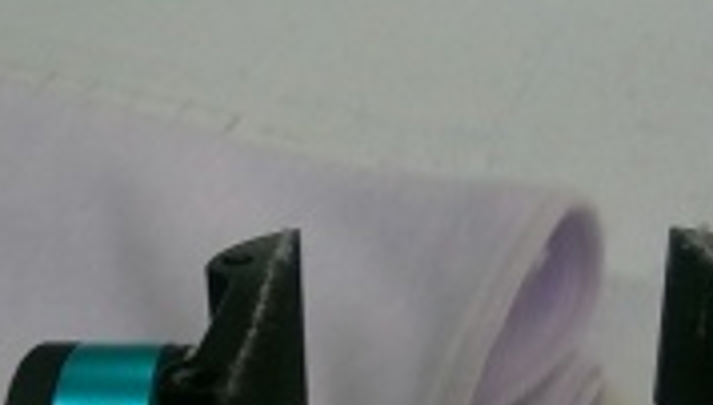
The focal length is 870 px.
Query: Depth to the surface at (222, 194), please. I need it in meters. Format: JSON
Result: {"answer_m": 0.195}
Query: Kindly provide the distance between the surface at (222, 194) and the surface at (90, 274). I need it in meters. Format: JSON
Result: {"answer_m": 0.034}
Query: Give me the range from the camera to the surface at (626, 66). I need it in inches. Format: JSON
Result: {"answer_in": 8.8}
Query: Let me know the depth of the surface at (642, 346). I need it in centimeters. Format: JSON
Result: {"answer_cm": 17.1}
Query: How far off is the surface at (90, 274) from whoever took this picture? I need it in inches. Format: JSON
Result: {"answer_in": 7.7}
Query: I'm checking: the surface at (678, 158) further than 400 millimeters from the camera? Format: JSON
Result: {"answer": false}
